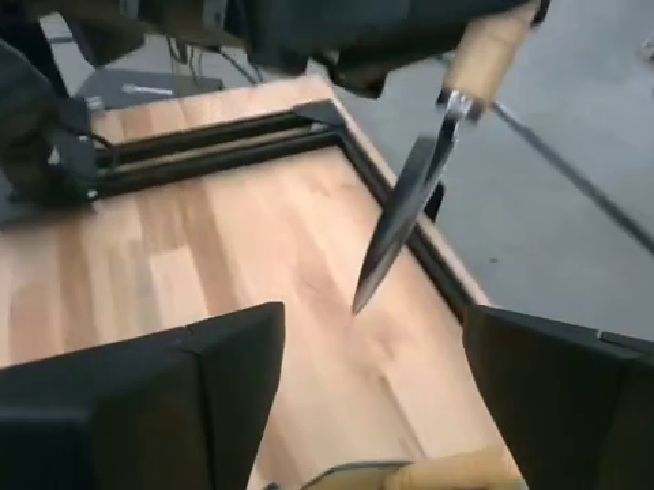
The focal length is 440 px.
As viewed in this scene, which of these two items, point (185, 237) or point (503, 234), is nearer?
point (185, 237)

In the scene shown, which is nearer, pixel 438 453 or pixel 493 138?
pixel 438 453

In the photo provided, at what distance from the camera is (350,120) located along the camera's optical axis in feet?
2.066

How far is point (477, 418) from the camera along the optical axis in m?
0.360

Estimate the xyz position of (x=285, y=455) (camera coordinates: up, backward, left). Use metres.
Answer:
(-0.162, -0.341, 0.032)

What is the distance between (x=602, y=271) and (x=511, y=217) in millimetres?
379

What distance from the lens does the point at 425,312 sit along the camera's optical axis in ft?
1.418

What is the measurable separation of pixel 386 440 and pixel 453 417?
0.059 m

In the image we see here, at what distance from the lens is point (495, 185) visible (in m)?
1.865

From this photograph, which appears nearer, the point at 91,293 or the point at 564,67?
the point at 91,293

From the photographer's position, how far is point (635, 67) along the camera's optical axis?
8.477ft

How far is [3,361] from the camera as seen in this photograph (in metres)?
0.391

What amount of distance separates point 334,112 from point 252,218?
8.17 inches

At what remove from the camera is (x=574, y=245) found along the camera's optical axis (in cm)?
168.0

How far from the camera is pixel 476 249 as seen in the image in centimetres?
163.6

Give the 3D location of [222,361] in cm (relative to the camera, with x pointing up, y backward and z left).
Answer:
(-1.7, -6.4, 1.5)

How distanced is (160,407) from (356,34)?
142 mm

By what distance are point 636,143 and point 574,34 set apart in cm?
110.3

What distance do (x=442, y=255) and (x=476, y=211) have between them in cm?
138.3

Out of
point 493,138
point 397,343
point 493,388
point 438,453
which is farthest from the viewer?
point 493,138

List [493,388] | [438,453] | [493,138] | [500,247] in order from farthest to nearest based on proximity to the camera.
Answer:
[493,138] → [500,247] → [438,453] → [493,388]

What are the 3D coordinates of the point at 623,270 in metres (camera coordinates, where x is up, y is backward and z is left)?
(-0.093, -1.619, -1.099)

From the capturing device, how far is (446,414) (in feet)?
1.190
